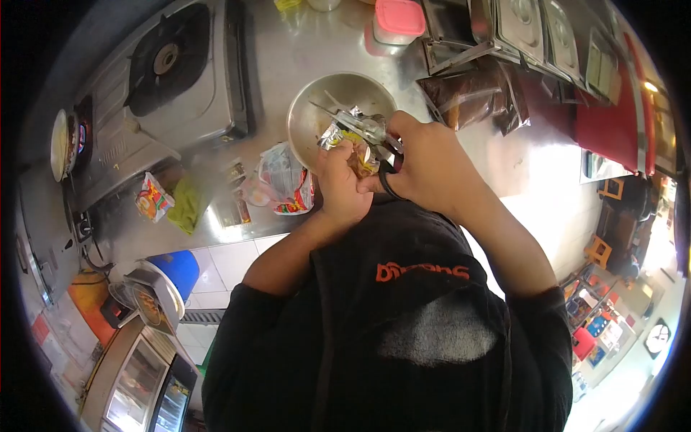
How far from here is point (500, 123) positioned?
426 mm

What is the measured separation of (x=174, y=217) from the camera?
16.14 inches

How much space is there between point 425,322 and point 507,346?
93mm

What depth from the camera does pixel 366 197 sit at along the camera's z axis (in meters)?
0.286

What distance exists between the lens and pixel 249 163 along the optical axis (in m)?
0.424

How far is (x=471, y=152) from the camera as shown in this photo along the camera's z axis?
56.8cm

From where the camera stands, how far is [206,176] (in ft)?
1.300

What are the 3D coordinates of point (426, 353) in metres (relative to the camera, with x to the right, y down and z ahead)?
(0.066, 0.120, 0.170)

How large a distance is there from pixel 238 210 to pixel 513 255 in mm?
511

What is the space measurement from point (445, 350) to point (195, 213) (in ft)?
1.737

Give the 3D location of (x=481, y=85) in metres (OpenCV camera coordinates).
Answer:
(0.297, -0.319, 0.378)

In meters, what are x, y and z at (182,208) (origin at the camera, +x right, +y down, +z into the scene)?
(-0.393, -0.032, 0.396)

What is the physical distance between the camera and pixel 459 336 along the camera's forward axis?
175 mm

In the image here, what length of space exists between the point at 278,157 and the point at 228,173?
0.120m

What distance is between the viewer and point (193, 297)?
1.429 metres

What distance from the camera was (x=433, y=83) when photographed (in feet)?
1.296
